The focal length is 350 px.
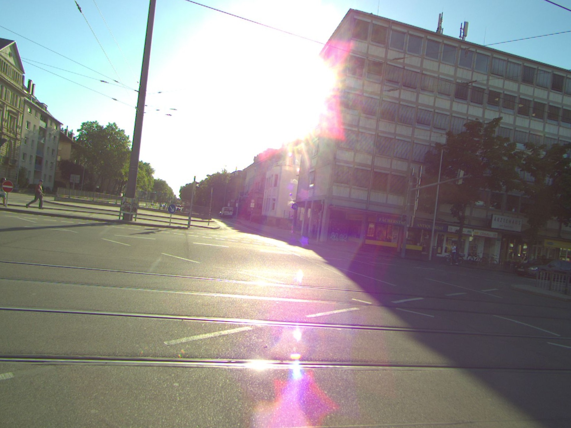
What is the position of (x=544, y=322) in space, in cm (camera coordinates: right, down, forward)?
(604, 243, 805)

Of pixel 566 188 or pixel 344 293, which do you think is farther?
pixel 566 188

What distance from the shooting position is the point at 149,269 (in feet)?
27.5

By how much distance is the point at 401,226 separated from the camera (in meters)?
30.2

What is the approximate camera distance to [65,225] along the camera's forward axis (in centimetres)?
1517

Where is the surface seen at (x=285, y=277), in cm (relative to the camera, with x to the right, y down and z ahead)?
(0, 166, 955)

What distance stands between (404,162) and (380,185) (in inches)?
122

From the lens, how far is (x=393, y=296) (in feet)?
29.9

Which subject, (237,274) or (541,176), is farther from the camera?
(541,176)

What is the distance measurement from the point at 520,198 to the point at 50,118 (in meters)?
85.6

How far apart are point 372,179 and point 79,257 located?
86.6ft

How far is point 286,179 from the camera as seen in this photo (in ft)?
179

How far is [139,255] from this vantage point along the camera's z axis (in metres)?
10.0

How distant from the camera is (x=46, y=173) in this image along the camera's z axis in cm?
7712

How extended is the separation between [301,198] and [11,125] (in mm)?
49571

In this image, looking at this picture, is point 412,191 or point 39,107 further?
point 39,107

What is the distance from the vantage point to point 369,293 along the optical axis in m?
9.07

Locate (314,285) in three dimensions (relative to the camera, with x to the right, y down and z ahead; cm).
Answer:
(75, 177, 899)

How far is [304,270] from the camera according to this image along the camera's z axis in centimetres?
1153

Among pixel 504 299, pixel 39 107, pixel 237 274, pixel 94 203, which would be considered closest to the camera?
pixel 237 274

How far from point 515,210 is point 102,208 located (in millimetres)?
42571

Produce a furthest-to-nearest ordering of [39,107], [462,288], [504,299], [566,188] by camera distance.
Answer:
[39,107] > [566,188] > [462,288] > [504,299]

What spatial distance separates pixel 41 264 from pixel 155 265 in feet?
7.74
